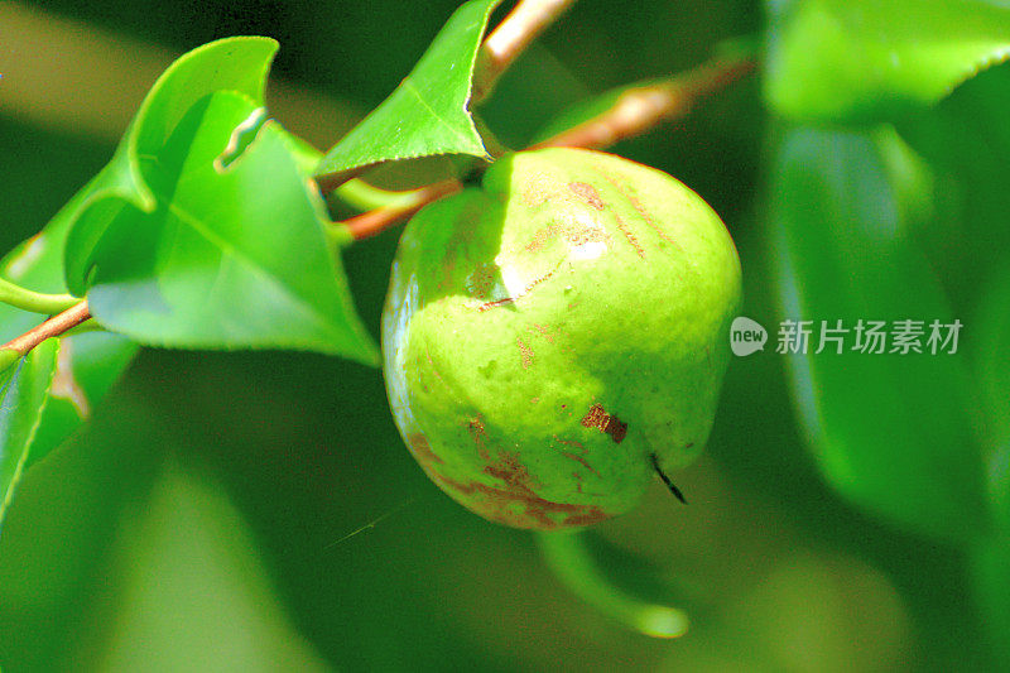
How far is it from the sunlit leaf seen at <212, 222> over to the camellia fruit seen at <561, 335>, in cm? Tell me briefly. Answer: Somewhere around 3.6 cm.
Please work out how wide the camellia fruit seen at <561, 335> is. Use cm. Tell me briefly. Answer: Maybe 3.9 cm.
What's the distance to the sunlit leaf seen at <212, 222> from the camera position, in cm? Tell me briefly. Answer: It's roughly 11.8 cm from the lens.
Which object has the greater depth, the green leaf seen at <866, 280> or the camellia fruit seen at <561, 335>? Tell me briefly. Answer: That would be the green leaf.
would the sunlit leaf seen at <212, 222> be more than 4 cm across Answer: No.
